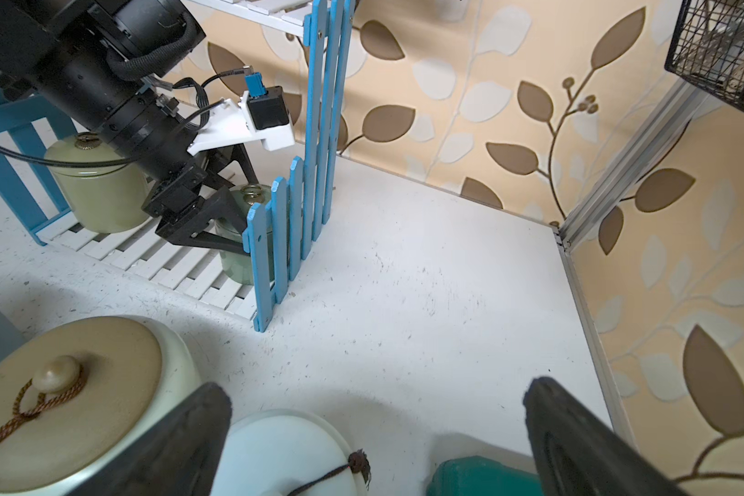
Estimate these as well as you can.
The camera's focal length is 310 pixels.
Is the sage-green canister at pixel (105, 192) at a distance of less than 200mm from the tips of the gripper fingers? no
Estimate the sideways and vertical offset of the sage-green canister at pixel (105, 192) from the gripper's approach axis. 304mm to the left; 35mm down
